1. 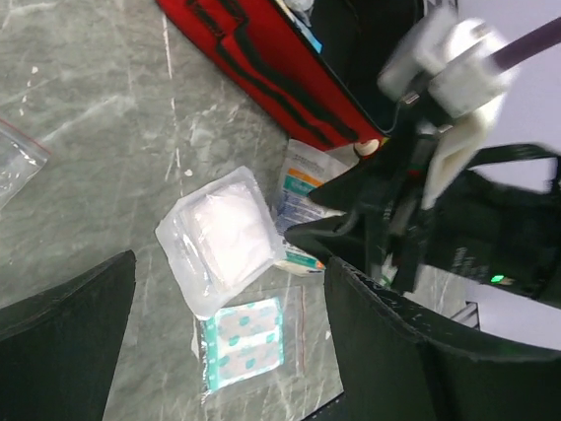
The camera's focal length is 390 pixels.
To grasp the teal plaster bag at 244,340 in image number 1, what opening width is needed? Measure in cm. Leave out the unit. 8.3
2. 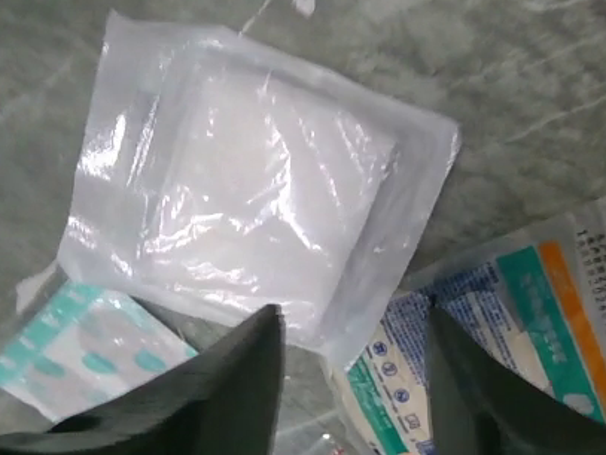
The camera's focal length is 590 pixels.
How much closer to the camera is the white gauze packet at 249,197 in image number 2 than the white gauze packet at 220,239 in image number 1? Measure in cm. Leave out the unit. 13.4
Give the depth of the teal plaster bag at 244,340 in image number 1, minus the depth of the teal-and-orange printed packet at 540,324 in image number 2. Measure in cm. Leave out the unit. 13.6
